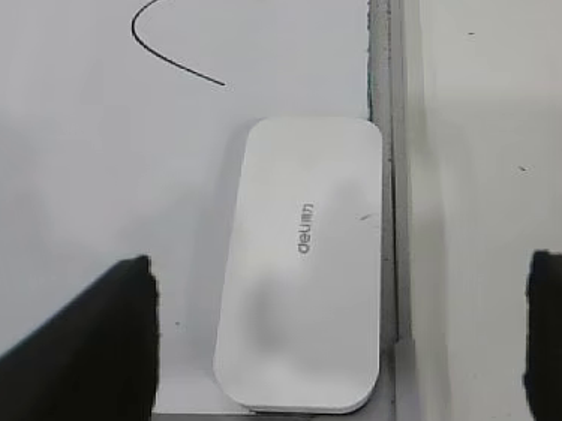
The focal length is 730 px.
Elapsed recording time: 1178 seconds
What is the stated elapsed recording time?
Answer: 1178 seconds
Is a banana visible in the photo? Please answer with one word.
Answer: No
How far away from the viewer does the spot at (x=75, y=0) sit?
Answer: 0.425 m
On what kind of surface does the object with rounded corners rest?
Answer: A smooth, white, flat surface
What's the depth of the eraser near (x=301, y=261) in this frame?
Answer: 0.296 m
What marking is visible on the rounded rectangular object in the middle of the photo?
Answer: The printed "deli" logo
